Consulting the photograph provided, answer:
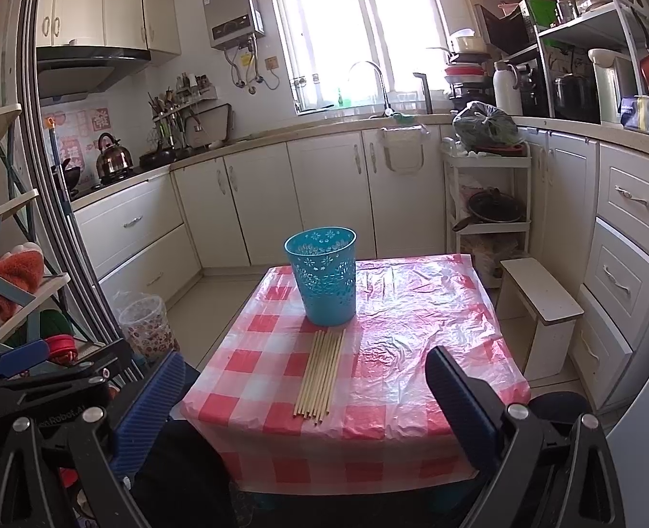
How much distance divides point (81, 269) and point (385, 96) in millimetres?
1739

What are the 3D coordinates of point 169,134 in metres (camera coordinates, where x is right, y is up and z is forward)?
(-1.121, 0.968, 1.817)

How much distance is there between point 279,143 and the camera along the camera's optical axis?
1.386 m

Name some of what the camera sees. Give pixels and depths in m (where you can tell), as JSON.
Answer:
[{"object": "plastic tablecloth", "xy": [406, 332], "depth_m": 0.510}, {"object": "window", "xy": [354, 29]}]

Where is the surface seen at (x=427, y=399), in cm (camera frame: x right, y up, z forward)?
(14.6, -18.7, 36.5)

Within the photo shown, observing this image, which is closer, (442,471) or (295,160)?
(442,471)

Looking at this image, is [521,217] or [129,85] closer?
[521,217]

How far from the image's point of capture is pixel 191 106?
1.814 m

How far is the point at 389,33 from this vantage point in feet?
4.824

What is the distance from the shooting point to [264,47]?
158.9 centimetres

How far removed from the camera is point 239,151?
1.440 m

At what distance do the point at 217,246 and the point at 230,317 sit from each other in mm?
536

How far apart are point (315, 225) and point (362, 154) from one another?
452 millimetres

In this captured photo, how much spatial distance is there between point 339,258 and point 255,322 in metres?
0.238

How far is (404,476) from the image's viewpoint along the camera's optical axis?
0.334 metres

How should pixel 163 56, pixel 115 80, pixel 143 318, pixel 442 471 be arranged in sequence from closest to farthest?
pixel 442 471, pixel 143 318, pixel 115 80, pixel 163 56

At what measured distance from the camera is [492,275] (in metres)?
1.131

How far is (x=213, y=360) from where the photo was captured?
0.500 metres
